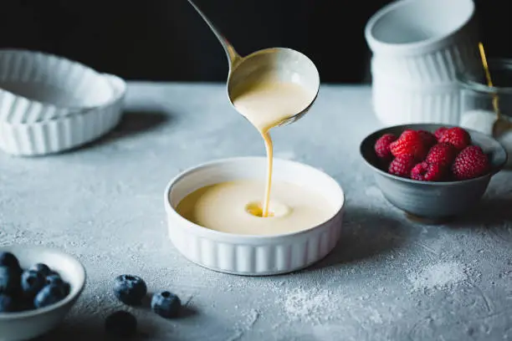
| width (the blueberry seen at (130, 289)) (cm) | 1.7 |
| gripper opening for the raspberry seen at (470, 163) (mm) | 20 |
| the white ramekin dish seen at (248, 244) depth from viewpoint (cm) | 65.3 |
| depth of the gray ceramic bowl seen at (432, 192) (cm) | 70.6 |
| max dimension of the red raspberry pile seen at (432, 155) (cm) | 7.6 |
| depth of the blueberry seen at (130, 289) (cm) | 63.2 |
